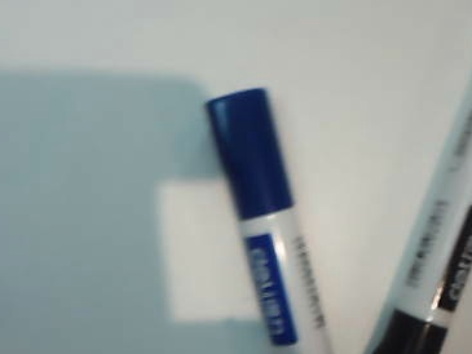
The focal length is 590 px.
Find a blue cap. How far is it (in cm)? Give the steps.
Position in the image: (239, 116)
Edges: (234, 94), (267, 213)
Span in pixels = √((267 - 234)² + (213 - 94)²) = 123 px
Real span ≈ 3.1 cm
Depth = focal length × real span / span in pixels = 590 × 3.1 / 123 = 14.9 cm
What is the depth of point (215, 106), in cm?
14.6
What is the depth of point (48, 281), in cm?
15.2
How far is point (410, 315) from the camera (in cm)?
15.4
